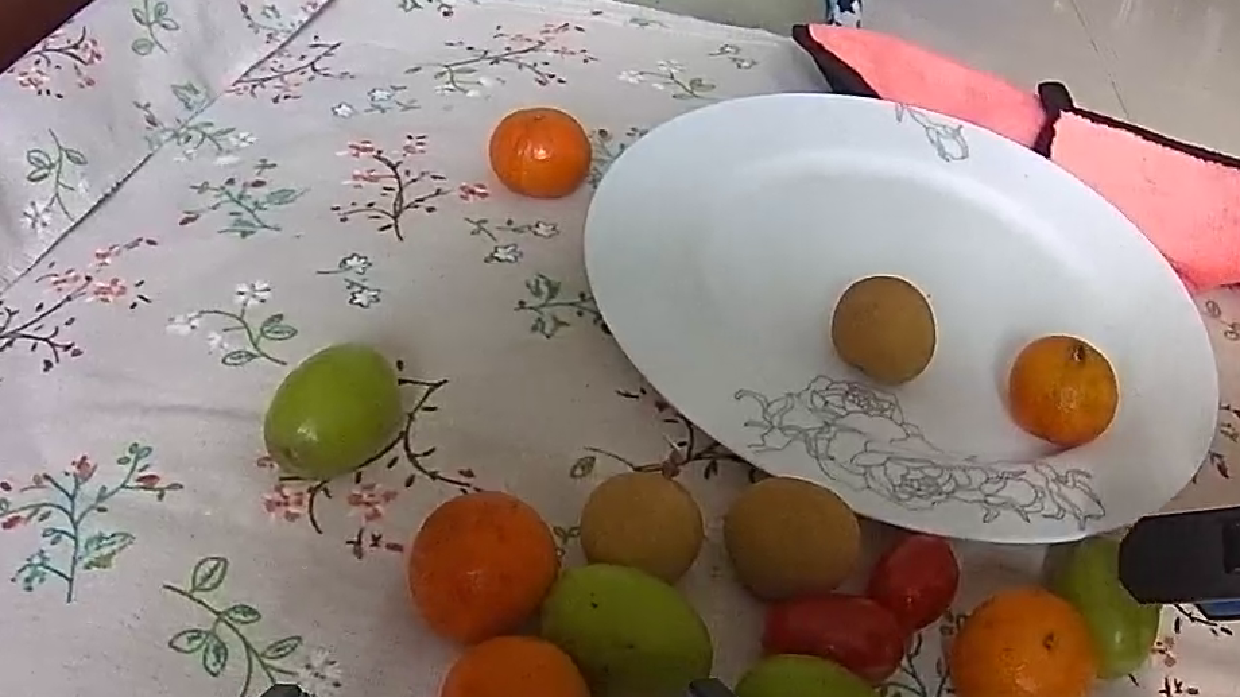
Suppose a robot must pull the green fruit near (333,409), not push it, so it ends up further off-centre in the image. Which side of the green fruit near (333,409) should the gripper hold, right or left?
left
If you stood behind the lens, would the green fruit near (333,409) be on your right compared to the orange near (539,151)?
no
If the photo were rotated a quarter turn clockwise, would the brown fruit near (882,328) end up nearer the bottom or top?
bottom
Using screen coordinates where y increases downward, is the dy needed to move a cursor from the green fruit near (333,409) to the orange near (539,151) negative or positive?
negative
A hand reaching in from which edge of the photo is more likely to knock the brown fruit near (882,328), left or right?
right
